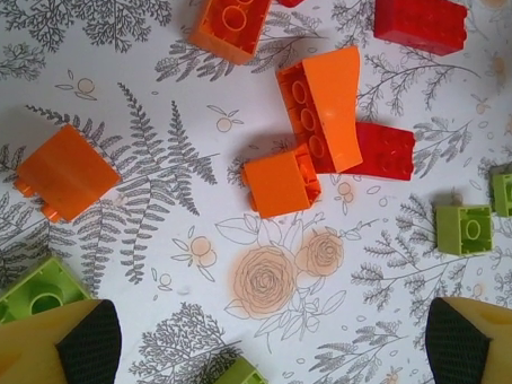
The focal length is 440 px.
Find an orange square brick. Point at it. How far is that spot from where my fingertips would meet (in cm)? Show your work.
Where the fingertips would meet: at (272, 318), depth ≈ 9.4 cm
Orange square brick: at (65, 171), depth ≈ 18.2 cm
Forward = object depth - fingertip depth = 18.2 - 9.4 = 8.8 cm
Right of the fingertips ≈ -8.4 cm
Down from the fingertips ≈ -2.9 cm
Straight-line distance = √(forward² + right² + down²) = √(8.8² + (-8.4)² + (-2.9)²) = 12.5 cm
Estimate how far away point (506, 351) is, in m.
0.07
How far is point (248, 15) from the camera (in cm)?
23.1
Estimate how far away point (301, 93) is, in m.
0.25
